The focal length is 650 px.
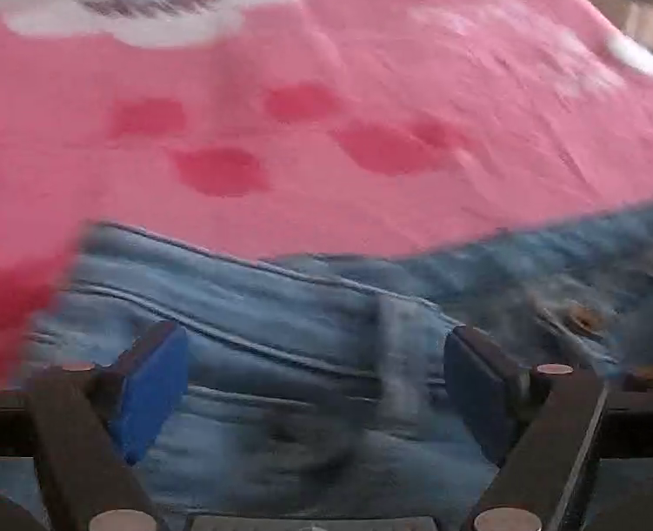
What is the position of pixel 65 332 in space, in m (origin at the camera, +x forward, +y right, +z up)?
(0.182, -0.077, -0.021)

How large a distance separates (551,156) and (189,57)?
0.784 ft

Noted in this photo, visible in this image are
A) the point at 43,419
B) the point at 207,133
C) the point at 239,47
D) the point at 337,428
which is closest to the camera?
the point at 43,419

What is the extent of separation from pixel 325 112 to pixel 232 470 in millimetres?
240

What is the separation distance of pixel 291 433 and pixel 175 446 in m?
0.033

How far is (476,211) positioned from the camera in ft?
0.985

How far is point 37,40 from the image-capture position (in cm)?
42.7

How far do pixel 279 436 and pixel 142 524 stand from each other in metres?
0.119

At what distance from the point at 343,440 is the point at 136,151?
0.205m

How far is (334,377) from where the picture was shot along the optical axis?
19.3 cm

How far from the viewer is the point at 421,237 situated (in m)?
0.283

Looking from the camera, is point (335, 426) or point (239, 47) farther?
point (239, 47)

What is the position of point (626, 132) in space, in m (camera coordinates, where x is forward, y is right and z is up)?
(0.364, 0.185, 0.077)

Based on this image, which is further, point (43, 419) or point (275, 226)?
point (275, 226)

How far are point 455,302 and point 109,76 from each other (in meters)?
0.274

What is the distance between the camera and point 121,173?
306 mm

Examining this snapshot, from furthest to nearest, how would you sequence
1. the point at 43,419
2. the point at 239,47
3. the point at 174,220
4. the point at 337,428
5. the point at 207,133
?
the point at 239,47 > the point at 207,133 > the point at 174,220 > the point at 337,428 > the point at 43,419

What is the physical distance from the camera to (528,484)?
7.4 cm

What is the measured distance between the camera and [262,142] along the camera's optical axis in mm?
337

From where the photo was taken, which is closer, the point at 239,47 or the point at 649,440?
the point at 649,440

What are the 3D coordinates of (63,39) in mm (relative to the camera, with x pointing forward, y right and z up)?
(430, -195, 162)

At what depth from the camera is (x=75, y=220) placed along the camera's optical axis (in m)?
0.274

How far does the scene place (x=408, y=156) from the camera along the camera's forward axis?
0.334m
